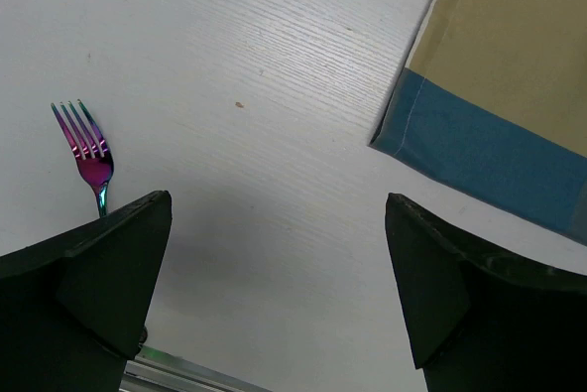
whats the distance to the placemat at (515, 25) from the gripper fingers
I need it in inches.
10.5 in
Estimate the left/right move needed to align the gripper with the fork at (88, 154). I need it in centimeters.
Left 14.7 cm
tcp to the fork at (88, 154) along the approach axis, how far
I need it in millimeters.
103 mm
